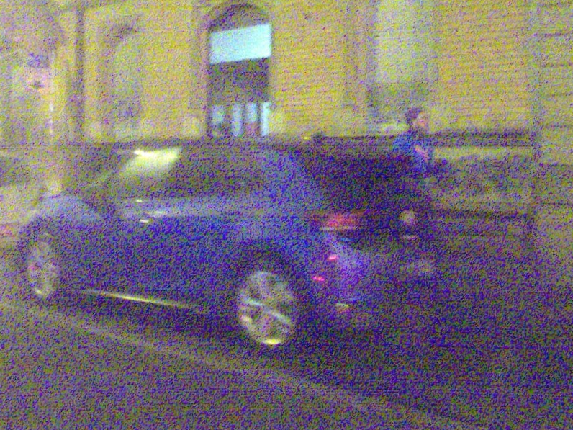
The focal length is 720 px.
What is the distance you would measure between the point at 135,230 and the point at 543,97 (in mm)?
4461

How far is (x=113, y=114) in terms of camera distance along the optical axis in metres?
13.0

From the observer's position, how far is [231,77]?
433 inches

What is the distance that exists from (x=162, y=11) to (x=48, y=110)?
3406mm

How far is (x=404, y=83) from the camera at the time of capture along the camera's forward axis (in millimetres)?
8906

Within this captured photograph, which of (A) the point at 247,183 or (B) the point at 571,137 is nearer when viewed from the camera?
(A) the point at 247,183

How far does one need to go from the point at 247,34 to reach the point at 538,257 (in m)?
6.37

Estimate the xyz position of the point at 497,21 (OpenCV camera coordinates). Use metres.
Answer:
(2.35, -2.09, 7.82)

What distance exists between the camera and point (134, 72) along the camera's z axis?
12531 millimetres

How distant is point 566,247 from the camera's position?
7359mm

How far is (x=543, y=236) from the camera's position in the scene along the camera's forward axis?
7564 mm

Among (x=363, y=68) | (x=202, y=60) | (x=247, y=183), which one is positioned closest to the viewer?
(x=247, y=183)

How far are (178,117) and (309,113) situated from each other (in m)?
2.75

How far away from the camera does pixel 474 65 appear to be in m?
8.02

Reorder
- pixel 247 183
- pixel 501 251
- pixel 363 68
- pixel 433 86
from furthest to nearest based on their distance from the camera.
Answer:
pixel 363 68
pixel 433 86
pixel 501 251
pixel 247 183

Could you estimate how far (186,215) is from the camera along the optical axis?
18.2ft

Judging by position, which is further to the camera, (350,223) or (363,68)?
(363,68)

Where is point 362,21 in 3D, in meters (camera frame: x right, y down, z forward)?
(1.00, -2.47, 9.20)

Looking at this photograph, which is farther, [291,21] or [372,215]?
[291,21]

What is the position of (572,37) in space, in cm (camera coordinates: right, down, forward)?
(296, -178, 726)

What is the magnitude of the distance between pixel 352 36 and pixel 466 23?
5.33 ft

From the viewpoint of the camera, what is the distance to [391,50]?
8.98m

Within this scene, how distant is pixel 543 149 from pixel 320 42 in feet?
11.0
